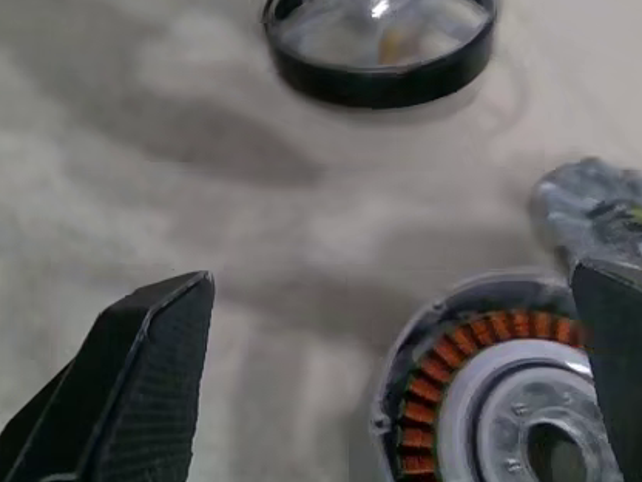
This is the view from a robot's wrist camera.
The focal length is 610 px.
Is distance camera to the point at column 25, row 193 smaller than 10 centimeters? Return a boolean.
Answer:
False
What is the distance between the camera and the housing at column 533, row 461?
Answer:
13.9 centimeters.
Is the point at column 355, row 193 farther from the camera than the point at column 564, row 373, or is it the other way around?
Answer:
The point at column 355, row 193.
